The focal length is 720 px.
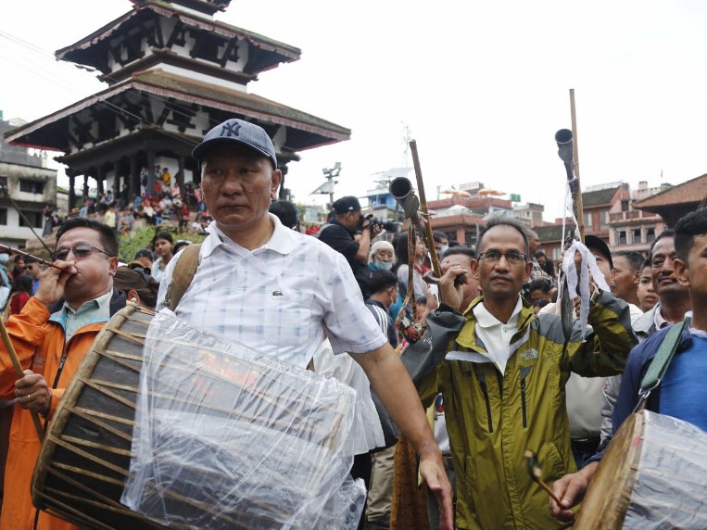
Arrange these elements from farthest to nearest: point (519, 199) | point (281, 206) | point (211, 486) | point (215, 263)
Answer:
point (519, 199), point (281, 206), point (215, 263), point (211, 486)

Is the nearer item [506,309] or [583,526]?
[583,526]

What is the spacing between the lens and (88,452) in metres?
2.00

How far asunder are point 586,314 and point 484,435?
0.69 m

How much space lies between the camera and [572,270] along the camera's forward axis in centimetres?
291

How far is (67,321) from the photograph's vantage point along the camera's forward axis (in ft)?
10.3

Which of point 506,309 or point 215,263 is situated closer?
point 215,263

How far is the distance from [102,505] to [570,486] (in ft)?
4.72

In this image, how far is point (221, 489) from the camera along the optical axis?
72.6 inches

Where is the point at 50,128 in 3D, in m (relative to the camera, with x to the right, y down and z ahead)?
(-10.64, -4.80, 26.25)

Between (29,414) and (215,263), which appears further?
(29,414)

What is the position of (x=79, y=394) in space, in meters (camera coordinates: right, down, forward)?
(-0.74, 0.35, 2.01)

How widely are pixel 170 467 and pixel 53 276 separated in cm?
143

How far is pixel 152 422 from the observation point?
1.93m

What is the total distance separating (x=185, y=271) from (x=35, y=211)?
49.3 m

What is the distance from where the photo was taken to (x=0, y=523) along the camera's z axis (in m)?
3.11

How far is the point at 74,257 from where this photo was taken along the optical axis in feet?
10.3

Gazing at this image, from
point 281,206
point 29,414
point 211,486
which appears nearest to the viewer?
point 211,486

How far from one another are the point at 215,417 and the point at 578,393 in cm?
236

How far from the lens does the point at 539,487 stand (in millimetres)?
2917

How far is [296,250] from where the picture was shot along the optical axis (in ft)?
8.27

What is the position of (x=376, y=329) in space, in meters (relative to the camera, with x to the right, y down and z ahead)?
(0.08, 0.23, 2.53)

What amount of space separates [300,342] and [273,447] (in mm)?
545
